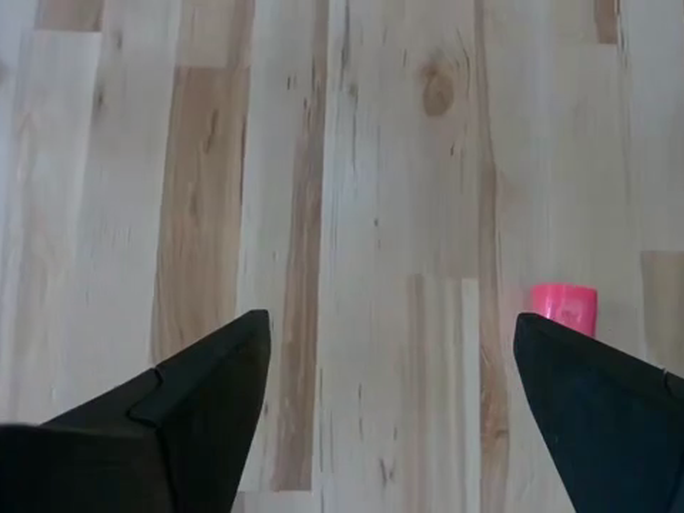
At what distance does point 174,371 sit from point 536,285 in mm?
208

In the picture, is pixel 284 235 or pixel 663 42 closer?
pixel 284 235

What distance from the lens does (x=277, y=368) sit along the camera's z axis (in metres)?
0.244

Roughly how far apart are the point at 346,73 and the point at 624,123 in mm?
168

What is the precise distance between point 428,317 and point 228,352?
0.594ft

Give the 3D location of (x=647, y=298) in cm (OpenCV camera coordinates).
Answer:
(17.2, 2.4, 25.5)

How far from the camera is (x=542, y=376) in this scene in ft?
0.303

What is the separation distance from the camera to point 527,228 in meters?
0.259

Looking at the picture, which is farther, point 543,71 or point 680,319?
point 543,71

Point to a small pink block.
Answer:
(562, 308)

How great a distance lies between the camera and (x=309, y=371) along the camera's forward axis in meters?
0.244

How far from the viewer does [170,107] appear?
26.5 centimetres

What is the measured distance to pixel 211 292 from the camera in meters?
0.250

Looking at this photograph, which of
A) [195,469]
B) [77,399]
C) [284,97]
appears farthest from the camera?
[284,97]

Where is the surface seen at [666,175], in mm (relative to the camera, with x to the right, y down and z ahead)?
(191, -47, 266)

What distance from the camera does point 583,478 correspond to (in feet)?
0.263

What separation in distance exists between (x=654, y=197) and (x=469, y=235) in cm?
11.4

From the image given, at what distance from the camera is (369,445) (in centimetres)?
23.9
